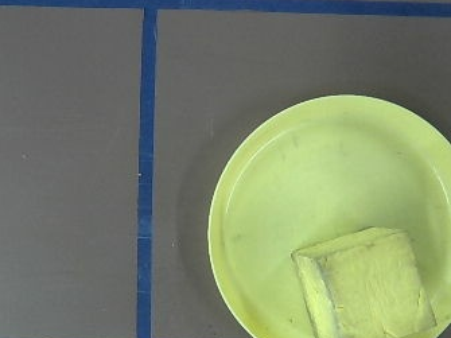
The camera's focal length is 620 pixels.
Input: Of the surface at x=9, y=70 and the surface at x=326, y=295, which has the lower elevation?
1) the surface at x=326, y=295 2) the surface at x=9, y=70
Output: 2)
